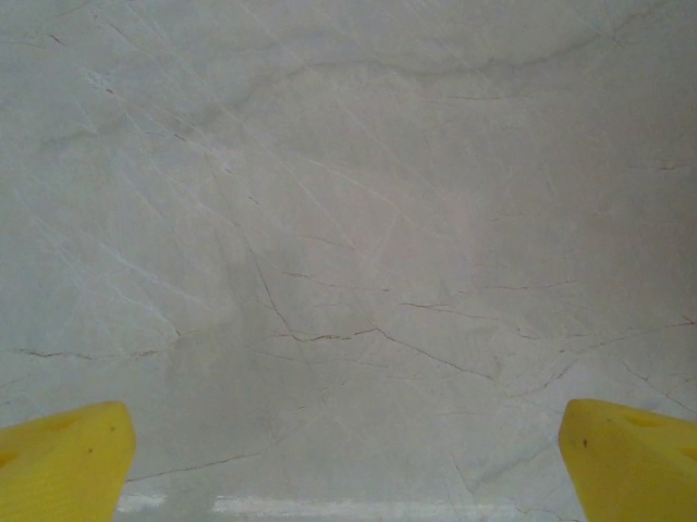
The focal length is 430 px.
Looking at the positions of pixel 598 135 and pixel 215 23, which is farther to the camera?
pixel 598 135

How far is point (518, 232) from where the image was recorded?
0.659 feet

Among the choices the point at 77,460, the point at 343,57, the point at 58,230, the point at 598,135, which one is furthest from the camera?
the point at 598,135

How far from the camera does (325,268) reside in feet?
0.603

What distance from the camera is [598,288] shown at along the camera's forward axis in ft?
0.681

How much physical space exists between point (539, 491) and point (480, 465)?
0.108ft

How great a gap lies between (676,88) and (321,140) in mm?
190

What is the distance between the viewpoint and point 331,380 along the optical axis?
183mm

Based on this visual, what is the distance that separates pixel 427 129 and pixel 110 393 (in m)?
0.174

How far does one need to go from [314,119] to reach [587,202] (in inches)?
5.45

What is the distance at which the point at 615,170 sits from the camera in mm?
212

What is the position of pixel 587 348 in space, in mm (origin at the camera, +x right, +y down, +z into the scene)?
(119, 42, 205)

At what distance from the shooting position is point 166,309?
17.2cm

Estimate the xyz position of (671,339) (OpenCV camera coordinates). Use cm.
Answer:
(16.7, 3.9, 21.4)

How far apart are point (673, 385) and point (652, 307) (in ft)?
0.135

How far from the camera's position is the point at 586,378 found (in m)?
0.205

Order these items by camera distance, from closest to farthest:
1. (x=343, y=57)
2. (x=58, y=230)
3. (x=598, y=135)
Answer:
(x=58, y=230)
(x=343, y=57)
(x=598, y=135)

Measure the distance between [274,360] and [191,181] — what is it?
0.269 ft

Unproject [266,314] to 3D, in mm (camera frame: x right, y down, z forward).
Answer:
(-32, 22, 179)

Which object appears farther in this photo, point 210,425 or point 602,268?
point 602,268

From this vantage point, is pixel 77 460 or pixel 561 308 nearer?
pixel 77 460

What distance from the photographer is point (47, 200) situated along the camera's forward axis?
0.165m

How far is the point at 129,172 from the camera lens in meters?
0.171
